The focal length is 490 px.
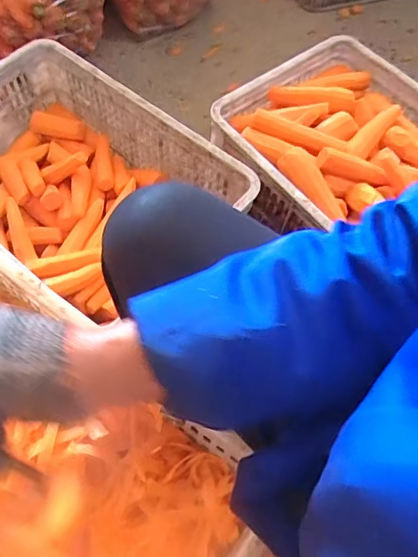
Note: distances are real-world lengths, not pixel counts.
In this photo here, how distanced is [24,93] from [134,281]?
638mm

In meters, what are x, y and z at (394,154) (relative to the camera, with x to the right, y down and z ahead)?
(0.301, -0.204, 0.796)

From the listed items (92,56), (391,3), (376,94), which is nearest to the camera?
(376,94)

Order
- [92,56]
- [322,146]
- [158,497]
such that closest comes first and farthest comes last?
[158,497] → [322,146] → [92,56]

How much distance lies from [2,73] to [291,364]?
82.7cm

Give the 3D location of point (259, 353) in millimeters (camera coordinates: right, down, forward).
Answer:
(33, 49, 327)

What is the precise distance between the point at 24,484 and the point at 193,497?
0.190 m

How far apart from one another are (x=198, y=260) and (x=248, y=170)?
300 millimetres

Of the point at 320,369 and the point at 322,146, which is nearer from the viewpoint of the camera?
the point at 320,369

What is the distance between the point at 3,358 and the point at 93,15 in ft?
3.800

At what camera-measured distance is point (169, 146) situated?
0.836m

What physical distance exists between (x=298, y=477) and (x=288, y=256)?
0.164 m

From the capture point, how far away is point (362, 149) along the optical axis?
80.0cm

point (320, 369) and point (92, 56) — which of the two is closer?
point (320, 369)

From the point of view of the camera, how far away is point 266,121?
31.13 inches

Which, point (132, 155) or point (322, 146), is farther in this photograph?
point (132, 155)

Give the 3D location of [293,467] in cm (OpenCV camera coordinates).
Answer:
(6.2, 14.0, 37.5)

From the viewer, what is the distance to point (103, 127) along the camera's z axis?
38.43 inches

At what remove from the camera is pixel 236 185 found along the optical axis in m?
0.785

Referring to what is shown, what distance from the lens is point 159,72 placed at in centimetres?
129.5

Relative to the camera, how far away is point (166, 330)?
31.8cm

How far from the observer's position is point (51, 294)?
584mm

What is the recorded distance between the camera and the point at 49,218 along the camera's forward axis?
34.49 inches
